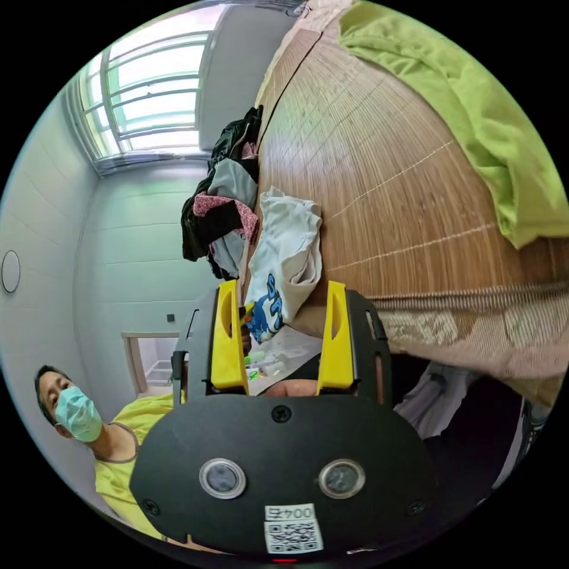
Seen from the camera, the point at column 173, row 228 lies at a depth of 205.9 centimeters.
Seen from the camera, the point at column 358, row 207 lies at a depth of 16.1 centimeters.
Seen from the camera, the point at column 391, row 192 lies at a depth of 12.0 centimeters.
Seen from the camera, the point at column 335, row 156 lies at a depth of 18.8 centimeters.
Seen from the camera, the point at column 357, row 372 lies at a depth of 6.3 centimeters.
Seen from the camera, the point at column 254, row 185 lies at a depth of 67.5 centimeters.
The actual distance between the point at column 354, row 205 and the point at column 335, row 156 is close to 9.9 centimeters.
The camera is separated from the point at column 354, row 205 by 16.7 centimeters.
